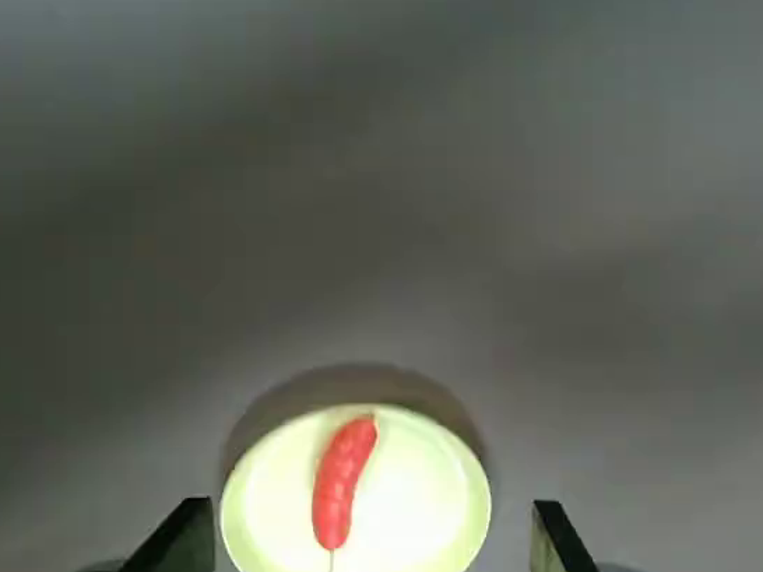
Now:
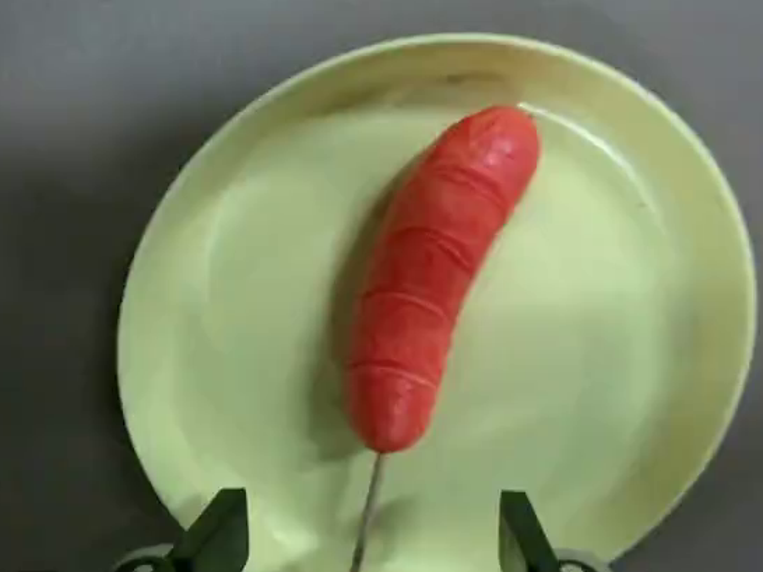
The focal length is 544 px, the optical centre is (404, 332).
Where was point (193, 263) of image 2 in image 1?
[255, 494]
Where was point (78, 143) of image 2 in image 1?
[208, 462]
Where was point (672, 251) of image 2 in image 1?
[456, 461]
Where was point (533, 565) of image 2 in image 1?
on the gripper
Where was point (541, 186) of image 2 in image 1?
[391, 447]
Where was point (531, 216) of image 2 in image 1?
[390, 458]
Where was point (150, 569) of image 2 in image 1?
on the gripper
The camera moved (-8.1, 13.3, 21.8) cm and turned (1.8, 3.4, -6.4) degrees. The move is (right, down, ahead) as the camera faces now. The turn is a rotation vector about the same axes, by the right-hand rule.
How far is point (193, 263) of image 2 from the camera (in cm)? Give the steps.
In image 1: (255, 494)
Lens distortion: small
Without the rotation = (255, 494) rotated by (-1.8, -3.4, 6.4) degrees = (199, 496)
Shift in y = 496 - 263 = 233 px
Pixels from centre = 496 - 332 = 164 px
Depth = (focal length * move down - pixels from centre * move ahead) / shift = (544 * 13.3 - 164 * 21.8) / 233 = (7235.2 - 3575.2) / 233 = 3660 / 233 = 15.7 cm
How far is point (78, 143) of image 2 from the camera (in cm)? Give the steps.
In image 1: (208, 462)
Lens distortion: small
Without the rotation = (208, 462) rotated by (-1.8, -3.4, 6.4) degrees = (154, 458)
Shift in y = 458 - 143 = 315 px
Pixels from centre = 458 - 332 = 126 px
Depth = (focal length * move down - pixels from centre * move ahead) / shift = (544 * 13.3 - 126 * 21.8) / 315 = (7235.2 - 2746.8) / 315 = 4488.4 / 315 = 14.2 cm
